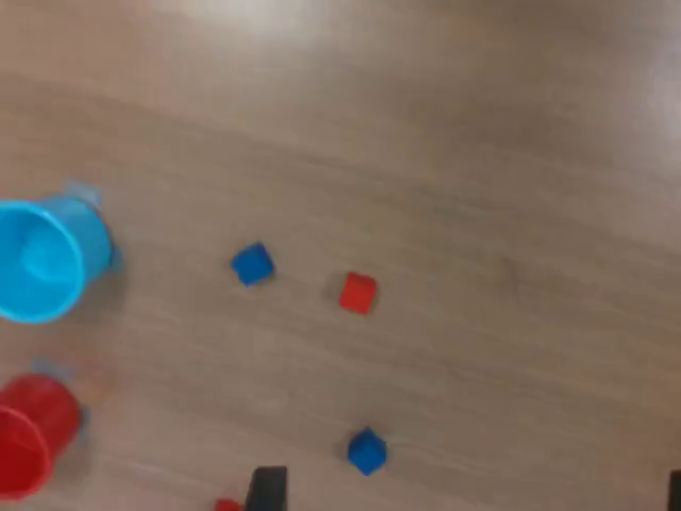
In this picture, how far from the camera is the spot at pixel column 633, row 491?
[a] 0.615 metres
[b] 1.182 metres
[a] 0.615 metres
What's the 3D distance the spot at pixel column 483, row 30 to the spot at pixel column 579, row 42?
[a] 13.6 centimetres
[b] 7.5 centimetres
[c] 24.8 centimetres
[b] 7.5 centimetres
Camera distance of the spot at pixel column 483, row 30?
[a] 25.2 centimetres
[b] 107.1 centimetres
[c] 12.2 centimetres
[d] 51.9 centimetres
[d] 51.9 centimetres
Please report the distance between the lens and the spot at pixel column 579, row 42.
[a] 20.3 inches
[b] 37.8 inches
[a] 20.3 inches
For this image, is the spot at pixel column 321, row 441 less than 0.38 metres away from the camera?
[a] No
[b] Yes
[a] No
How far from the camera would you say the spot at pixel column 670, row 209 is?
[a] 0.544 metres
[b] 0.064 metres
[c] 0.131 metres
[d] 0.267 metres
[a] 0.544 metres
